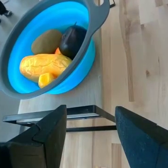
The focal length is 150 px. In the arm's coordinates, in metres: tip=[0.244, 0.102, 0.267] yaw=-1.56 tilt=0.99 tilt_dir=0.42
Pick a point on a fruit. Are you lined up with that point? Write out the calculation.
Fruit: at (49, 65)
Going straight down, the gripper lands at: (151, 151)
Gap right in the picture ≈ -0.096 m
Gap up in the picture ≈ 0.113 m
Picture right, in the arm's axes = (cos(yaw), sin(yaw)) = (cos(-1.56), sin(-1.56)) = (0.011, -1.000)
Picture up, in the arm's axes = (-sin(yaw), cos(yaw)) = (1.000, 0.011)
Move = gap right · picture right + gap up · picture up = -0.096 · (0.011, -1.000) + 0.113 · (1.000, 0.011) = (0.112, 0.097) m
Target = tip + move = (0.244, 0.102) + (0.112, 0.097) = (0.356, 0.199) m
Distance to move = √(0.112² + 0.097²) = 0.148 m
Lined up (within 0.02 m)? 0.148 ≥ 0.02, so no
